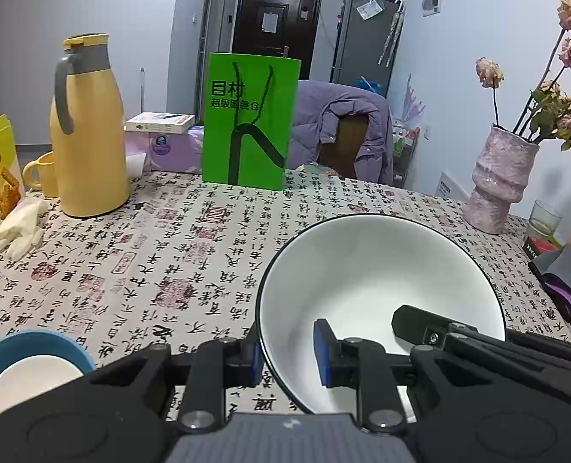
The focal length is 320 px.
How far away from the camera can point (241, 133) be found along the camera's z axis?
0.620m

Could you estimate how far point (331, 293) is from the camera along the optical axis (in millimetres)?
169

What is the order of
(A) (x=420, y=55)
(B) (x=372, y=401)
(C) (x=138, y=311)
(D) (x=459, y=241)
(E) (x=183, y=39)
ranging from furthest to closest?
(E) (x=183, y=39)
(A) (x=420, y=55)
(D) (x=459, y=241)
(C) (x=138, y=311)
(B) (x=372, y=401)

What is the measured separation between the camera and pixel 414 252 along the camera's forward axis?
0.166 m

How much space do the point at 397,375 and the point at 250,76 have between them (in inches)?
23.38

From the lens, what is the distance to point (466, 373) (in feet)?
0.243

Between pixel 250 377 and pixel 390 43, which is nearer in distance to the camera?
pixel 250 377

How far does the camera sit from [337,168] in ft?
4.348

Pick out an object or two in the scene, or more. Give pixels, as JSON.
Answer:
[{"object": "blue bowl", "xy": [10, 350]}]

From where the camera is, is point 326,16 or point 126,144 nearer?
point 126,144

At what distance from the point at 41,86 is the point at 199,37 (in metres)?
1.823

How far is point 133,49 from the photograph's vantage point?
2310 mm

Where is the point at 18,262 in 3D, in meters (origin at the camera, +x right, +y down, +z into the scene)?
(-0.418, 0.041, 0.372)

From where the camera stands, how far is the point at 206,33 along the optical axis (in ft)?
10.756

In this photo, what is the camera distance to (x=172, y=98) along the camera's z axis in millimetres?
2722

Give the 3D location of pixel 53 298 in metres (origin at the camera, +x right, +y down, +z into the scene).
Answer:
(-0.304, 0.083, 0.333)

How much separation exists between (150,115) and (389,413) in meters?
0.749

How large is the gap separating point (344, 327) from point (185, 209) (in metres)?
0.464
